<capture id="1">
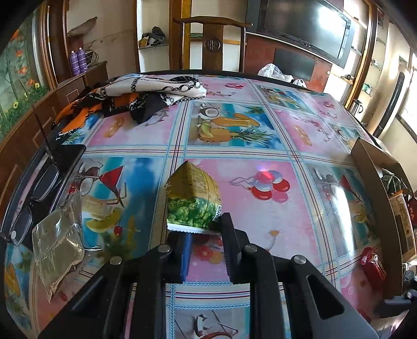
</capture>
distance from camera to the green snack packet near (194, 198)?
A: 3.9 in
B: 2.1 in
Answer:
A
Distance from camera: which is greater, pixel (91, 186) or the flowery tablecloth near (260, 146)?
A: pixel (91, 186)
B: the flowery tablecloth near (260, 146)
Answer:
B
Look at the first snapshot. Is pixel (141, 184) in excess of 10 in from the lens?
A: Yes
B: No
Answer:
B
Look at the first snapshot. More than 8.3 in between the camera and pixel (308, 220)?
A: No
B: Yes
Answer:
A
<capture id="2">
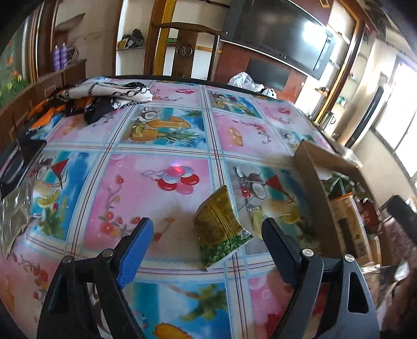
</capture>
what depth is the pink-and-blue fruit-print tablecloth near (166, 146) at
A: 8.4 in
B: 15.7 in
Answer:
A
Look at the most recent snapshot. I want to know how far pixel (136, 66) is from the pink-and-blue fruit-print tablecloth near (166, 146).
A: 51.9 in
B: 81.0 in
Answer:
A
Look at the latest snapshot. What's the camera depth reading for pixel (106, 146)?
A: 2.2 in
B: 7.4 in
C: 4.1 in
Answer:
B
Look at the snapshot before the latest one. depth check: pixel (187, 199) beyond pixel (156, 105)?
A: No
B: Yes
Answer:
A
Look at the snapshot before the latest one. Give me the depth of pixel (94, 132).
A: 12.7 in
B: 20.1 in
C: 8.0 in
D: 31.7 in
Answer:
C
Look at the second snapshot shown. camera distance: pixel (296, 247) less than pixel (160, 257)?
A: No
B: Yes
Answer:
B
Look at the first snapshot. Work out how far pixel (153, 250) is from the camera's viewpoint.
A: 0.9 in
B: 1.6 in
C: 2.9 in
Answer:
C
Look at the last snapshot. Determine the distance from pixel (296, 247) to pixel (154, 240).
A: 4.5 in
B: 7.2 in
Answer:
A
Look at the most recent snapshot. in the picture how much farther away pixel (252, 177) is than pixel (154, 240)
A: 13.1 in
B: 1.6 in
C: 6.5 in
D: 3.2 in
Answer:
D
